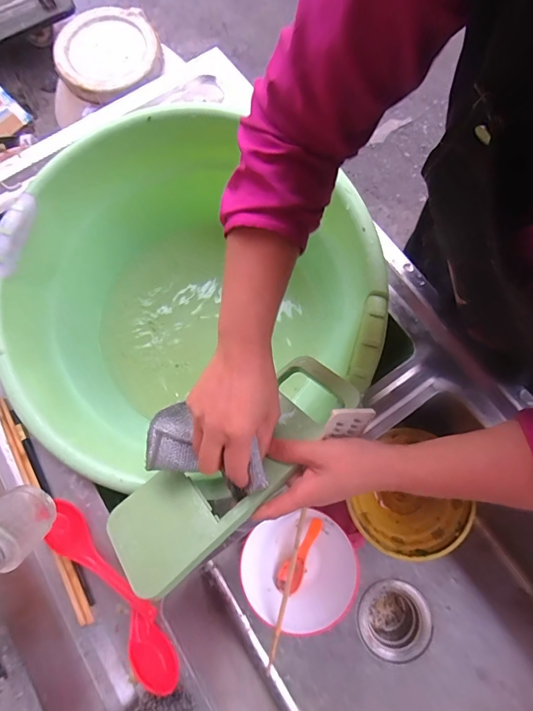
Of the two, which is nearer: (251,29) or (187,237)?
(187,237)

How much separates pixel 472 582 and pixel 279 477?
46.4 cm

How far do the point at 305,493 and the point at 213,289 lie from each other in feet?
1.28

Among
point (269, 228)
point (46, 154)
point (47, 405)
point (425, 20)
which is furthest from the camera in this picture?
point (46, 154)

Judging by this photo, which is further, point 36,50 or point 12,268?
point 36,50

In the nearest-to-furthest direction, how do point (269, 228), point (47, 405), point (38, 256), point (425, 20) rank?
point (425, 20)
point (269, 228)
point (47, 405)
point (38, 256)

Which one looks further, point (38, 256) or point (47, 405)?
point (38, 256)

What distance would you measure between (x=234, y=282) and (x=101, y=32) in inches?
37.60

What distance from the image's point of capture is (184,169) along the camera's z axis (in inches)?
23.61

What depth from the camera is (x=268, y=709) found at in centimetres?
52.8

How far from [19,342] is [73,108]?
75.8cm

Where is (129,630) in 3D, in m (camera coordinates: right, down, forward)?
(-0.142, 0.285, 0.412)

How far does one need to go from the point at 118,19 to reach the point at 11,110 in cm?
47.4

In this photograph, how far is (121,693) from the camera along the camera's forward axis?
39.8cm

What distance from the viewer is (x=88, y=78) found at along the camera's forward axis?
2.926ft

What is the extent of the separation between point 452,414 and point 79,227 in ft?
2.19

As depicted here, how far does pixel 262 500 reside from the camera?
377 millimetres

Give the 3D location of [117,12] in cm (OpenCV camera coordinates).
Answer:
(-34.6, -79.5, 92.2)

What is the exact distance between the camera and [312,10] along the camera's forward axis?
0.808 ft

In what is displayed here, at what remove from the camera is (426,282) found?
0.51 meters

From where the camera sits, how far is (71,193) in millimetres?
528

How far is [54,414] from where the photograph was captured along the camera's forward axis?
0.47 m

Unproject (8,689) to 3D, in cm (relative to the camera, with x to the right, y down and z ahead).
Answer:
(-20.7, 26.8, 31.9)
